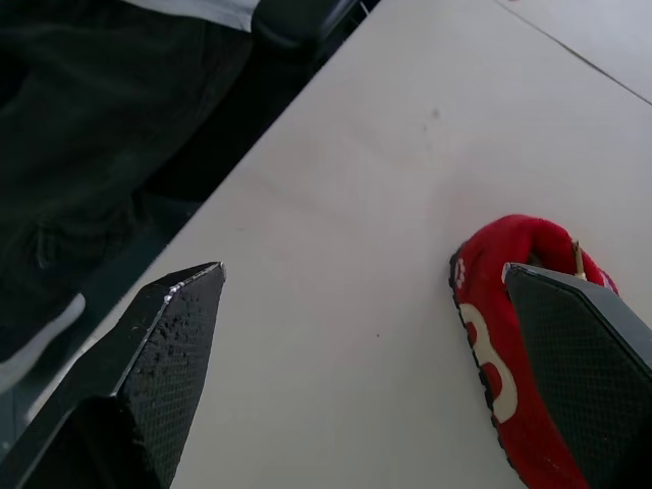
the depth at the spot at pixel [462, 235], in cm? 23 centimeters
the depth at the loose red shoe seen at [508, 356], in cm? 18 centimeters
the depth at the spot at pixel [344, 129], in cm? 25 centimeters
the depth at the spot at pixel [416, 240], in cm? 23 centimeters
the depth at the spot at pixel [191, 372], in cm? 8 centimeters
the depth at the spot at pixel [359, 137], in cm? 25 centimeters
